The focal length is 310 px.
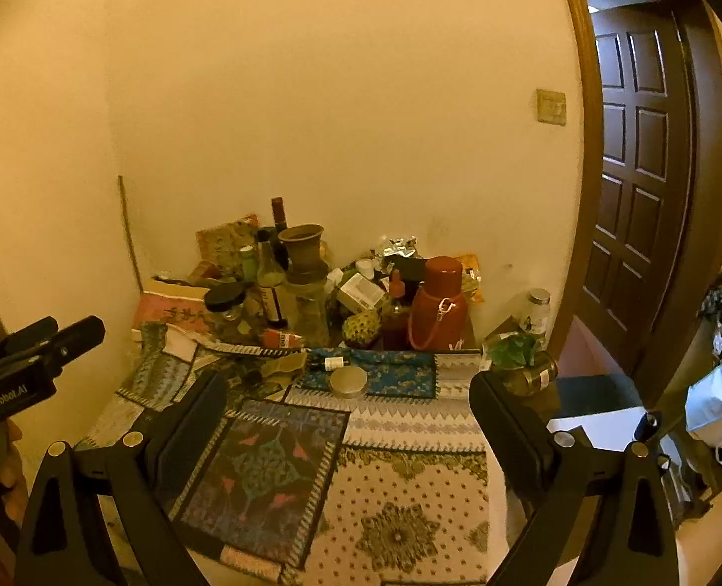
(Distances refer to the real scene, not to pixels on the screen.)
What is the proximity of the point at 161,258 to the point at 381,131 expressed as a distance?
89.1cm

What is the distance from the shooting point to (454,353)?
0.508m

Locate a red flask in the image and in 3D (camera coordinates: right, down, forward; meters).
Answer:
(437, 305), at (0.127, 0.021, 0.498)

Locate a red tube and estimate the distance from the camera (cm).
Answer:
[281,339], 57.9 cm

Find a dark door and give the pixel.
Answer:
(639, 161)

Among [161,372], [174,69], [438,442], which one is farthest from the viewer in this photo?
[174,69]

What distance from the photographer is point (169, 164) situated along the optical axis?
775 mm

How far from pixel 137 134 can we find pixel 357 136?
0.760 metres

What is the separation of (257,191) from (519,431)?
0.855m

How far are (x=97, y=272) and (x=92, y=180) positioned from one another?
33.1 centimetres

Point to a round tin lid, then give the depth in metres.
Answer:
[348,381], 0.522 metres

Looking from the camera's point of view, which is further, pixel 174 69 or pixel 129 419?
pixel 174 69

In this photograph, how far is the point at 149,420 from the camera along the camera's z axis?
0.459 meters

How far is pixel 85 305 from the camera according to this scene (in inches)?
28.57

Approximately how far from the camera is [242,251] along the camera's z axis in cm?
74.4

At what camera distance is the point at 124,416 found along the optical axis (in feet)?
1.495

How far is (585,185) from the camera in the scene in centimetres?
61.4

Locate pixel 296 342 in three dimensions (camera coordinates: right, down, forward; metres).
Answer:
(-0.125, 0.095, 0.582)

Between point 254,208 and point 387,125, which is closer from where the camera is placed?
point 387,125

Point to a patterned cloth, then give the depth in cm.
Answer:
(405,485), 35.8 cm

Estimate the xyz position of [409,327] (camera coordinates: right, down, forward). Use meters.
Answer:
(0.089, 0.063, 0.557)

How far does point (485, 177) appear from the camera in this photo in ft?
2.227
